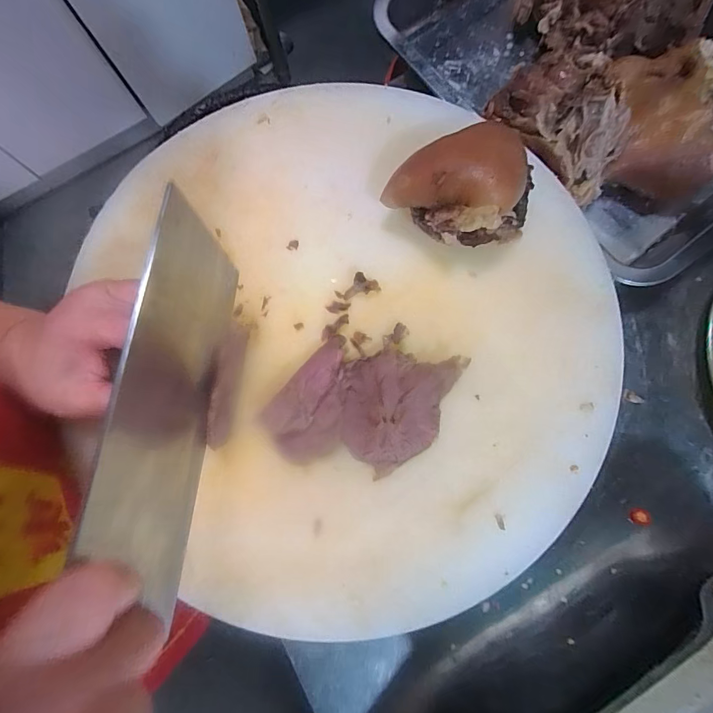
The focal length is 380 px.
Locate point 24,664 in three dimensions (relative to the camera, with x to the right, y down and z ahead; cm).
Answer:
(-9.1, 8.4, 10.5)

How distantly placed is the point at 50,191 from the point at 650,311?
5.545ft

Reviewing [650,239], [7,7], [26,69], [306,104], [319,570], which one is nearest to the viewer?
[319,570]

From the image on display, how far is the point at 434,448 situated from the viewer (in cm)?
24.0

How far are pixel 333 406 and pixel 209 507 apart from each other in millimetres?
100

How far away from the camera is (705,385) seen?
311 millimetres

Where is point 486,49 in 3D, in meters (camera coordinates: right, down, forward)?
(0.130, -0.308, 0.383)

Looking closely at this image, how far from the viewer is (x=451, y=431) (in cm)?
24.2

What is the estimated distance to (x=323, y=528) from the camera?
23.4 cm

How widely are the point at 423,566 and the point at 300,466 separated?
9.4cm

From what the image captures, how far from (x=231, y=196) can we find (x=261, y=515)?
8.80 inches

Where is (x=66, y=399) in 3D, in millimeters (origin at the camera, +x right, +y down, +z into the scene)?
(-151, 22, 199)

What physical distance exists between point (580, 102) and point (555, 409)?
0.232m

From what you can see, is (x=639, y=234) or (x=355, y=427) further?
(x=639, y=234)

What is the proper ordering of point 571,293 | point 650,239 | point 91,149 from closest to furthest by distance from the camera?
1. point 571,293
2. point 650,239
3. point 91,149

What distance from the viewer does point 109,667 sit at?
0.118m

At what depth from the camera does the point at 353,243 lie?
27.2cm

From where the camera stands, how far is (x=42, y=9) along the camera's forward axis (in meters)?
0.921

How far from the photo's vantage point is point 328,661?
11.19 inches

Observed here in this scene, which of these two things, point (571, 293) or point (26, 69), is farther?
point (26, 69)

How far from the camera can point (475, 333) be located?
0.256m

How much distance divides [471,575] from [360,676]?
0.137m

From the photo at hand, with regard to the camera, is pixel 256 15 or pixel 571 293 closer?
pixel 571 293
